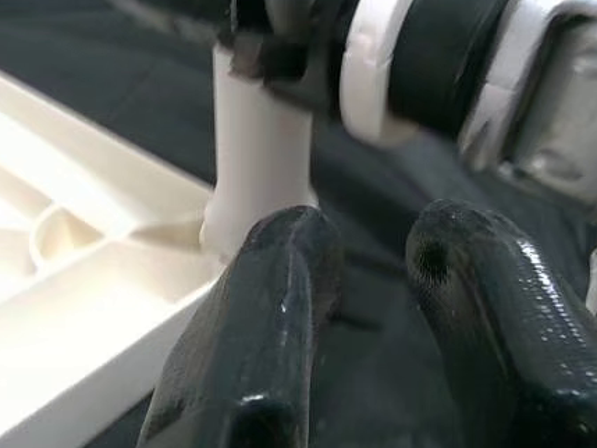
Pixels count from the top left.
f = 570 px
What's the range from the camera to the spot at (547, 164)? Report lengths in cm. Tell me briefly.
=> The distance from the camera to the spot at (547, 164) is 13.3 centimetres.
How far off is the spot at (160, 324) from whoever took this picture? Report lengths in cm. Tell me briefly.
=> The z-distance from the camera to the spot at (160, 324) is 19.8 centimetres.
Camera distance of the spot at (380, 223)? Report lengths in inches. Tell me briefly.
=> Looking through the camera, the spot at (380, 223) is about 11.7 inches away.
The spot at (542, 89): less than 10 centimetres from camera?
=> No.
